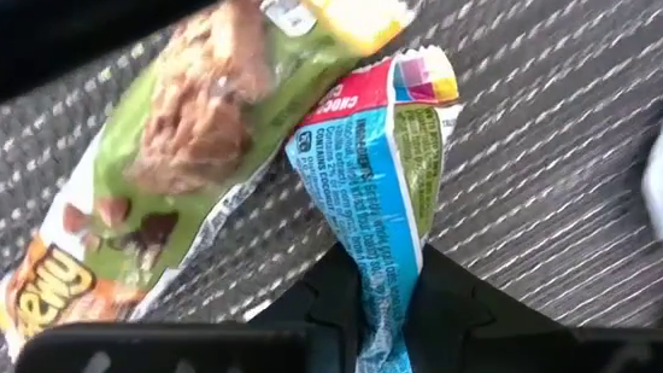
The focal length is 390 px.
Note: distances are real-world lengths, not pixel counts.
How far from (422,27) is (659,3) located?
0.204 feet

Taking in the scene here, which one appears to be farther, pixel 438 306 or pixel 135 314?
pixel 135 314

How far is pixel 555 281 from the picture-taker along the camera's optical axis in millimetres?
121

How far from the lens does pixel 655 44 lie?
0.326 ft

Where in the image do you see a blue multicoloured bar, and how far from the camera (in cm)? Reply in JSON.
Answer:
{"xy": [371, 203], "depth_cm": 7.6}

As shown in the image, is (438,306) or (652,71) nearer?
(438,306)

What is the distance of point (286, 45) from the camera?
8.0 centimetres

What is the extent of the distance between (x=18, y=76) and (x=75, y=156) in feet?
0.07

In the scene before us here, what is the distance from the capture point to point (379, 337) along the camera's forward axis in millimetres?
88

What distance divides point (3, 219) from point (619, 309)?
0.19 meters

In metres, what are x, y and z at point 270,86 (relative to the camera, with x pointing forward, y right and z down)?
(0.081, -0.012, -0.021)

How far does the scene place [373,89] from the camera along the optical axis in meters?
0.08

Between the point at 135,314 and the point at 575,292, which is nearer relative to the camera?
the point at 135,314

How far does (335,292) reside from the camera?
0.07 meters

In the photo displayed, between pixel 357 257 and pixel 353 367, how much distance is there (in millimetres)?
23

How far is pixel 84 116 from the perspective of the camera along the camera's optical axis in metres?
0.10

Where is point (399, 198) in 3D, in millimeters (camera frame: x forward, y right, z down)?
(75, 13, 2)

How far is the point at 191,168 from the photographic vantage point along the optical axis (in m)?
0.09

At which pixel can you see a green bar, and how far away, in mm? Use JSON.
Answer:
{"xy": [198, 143], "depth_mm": 83}
